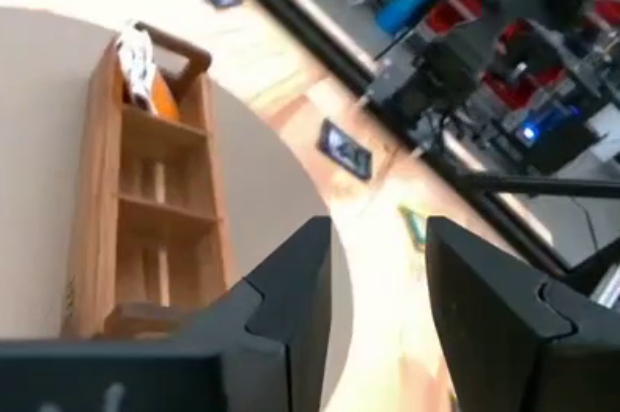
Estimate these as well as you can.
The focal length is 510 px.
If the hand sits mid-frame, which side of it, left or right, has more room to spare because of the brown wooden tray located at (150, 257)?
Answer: right
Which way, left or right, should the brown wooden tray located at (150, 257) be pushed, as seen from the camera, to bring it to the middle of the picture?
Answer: right
